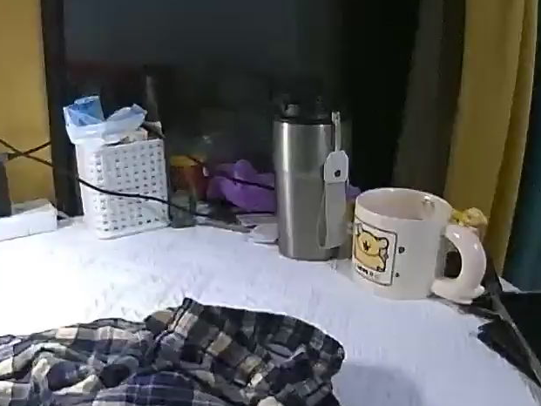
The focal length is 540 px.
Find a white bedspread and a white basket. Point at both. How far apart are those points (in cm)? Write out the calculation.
White bedspread: at (417, 363), depth ≈ 39.6 cm
White basket: at (132, 166), depth ≈ 62.9 cm
Offset in the image plane ≈ 31.9 cm
Depth offset = 62.9 - 39.6 = 23.3 cm
Total distance = √(offset in the image plane² + depth offset²) = √(31.9² + 23.3²) = 39.5 cm
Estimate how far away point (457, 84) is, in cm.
74.0
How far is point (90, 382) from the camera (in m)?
0.309
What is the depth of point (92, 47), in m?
0.689
